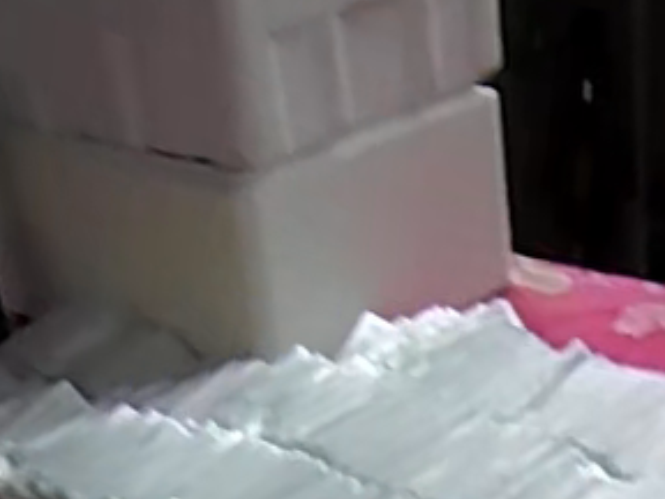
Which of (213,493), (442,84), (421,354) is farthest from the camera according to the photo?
(442,84)

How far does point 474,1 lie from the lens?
968 millimetres

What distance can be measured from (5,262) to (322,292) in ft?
0.940

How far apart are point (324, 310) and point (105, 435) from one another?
0.182m

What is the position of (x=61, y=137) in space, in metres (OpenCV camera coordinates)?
(-0.202, -0.083, 1.038)

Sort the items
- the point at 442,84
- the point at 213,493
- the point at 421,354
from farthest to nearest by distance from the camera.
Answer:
1. the point at 442,84
2. the point at 421,354
3. the point at 213,493

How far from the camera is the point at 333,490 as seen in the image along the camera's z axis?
2.448 ft

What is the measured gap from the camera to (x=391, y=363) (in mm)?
880

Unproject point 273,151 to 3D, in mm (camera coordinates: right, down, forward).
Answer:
(-37, -63, 877)

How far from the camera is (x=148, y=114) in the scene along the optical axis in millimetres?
934

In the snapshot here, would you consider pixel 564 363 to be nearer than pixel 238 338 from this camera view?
Yes

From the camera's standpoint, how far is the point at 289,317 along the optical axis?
2.985ft

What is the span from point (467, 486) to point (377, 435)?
0.075 m

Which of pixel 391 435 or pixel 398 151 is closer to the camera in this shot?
pixel 391 435

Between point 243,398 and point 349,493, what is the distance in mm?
145

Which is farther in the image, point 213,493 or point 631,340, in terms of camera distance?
point 631,340

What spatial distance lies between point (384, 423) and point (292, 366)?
115 mm

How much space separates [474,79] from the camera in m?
0.994

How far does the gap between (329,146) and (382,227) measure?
0.268 feet

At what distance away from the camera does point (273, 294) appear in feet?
2.949

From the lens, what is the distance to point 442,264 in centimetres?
100.7

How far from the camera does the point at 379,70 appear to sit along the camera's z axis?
3.039ft

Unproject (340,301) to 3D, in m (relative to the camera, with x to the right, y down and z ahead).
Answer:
(0.006, 0.036, 0.945)
